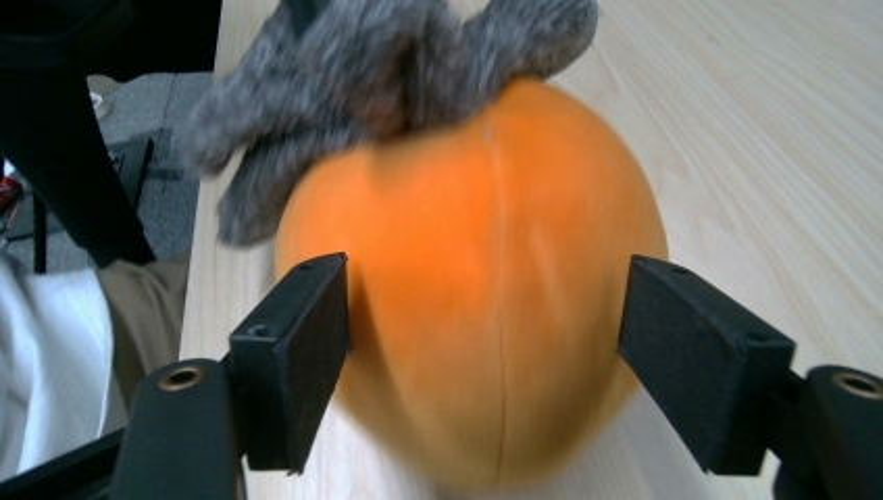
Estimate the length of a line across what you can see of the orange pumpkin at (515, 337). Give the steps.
Real size ≈ 8.7 cm
Edge pixels: (418, 136), (572, 455)
Size in pixels = √((572 - 418)² + (455 - 136)²) = 354 px
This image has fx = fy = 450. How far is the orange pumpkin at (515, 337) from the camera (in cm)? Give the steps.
Depth = focal length · real size / size in pixels = 450 · 8.7 / 354 = 11.1 cm
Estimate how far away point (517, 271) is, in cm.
10.6
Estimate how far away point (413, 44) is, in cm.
11.0
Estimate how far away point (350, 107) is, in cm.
11.7
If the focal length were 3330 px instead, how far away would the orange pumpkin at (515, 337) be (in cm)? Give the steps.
Depth = focal length · real size / size in pixels = 3330 · 8.7 / 354 = 81.8 cm
